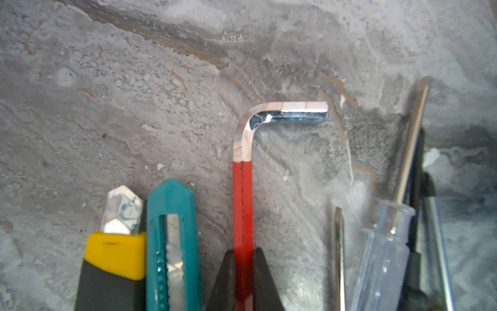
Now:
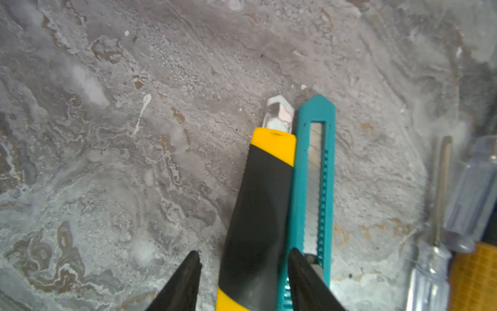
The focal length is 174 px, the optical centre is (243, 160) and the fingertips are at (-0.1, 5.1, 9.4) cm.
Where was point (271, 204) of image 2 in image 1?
out of view
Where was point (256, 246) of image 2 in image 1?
out of view
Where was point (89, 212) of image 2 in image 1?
out of view
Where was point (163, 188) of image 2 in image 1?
out of view
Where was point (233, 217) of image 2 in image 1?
out of view
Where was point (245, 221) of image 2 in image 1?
out of view
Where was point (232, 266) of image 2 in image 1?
out of view
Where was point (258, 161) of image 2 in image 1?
[90, 282]
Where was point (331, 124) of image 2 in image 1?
[185, 217]
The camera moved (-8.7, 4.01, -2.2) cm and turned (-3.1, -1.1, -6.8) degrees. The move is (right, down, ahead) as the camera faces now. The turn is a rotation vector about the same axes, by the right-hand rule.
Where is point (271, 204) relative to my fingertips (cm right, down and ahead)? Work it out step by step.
In image 1: out of view, so can't triangulate
Depth by eye ≈ 10.7 cm
Right of the camera ≈ 1.7 cm
Down from the camera ≈ 2.5 cm
From the fingertips = (right, down, depth) - fingertips = (1.7, 2.5, 10.7) - (-0.1, 5.1, 9.4) = (1.8, -2.6, 1.3) cm
Would the fingertips close on that exact spot? no
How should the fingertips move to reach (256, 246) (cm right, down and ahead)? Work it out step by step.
In image 1: out of view, so can't triangulate
Depth by eye ≈ 10.6 cm
Right of the camera ≈ 0.8 cm
Down from the camera ≈ 4.9 cm
From the fingertips = (right, down, depth) - fingertips = (0.8, 4.9, 10.6) - (-0.1, 5.1, 9.4) = (0.9, -0.2, 1.2) cm
Would the fingertips close on that exact spot? maybe
